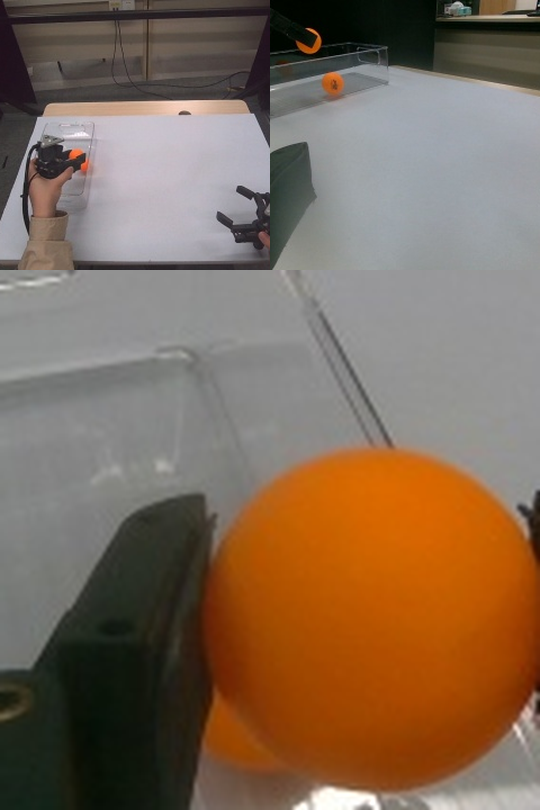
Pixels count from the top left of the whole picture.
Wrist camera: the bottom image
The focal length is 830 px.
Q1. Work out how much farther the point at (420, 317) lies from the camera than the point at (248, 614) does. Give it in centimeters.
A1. 20.1 centimetres.

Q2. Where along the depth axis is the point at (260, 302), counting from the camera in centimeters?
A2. 27.7 centimetres.

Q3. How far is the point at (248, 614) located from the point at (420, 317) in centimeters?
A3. 22.5 centimetres.

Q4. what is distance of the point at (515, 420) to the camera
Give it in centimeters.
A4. 26.1 centimetres.

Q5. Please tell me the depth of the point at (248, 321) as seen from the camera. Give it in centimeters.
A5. 27.2 centimetres.

